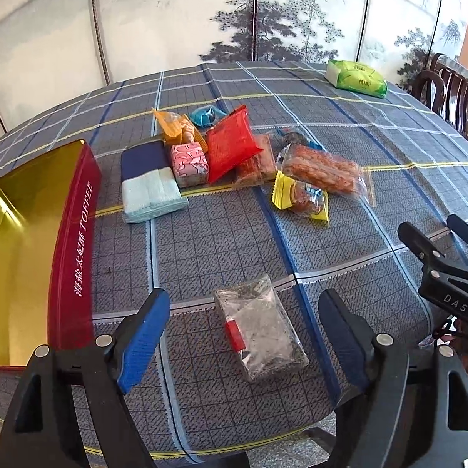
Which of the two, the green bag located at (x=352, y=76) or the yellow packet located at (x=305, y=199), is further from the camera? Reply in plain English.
Between the green bag located at (x=352, y=76) and the yellow packet located at (x=305, y=199), the greater distance from the camera belongs to the green bag.

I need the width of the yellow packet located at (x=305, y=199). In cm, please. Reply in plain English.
For the yellow packet located at (x=305, y=199), the width is 2.8 centimeters.

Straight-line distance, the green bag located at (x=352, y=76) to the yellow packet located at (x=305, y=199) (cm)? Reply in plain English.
The green bag located at (x=352, y=76) and the yellow packet located at (x=305, y=199) are 41.9 centimeters apart.

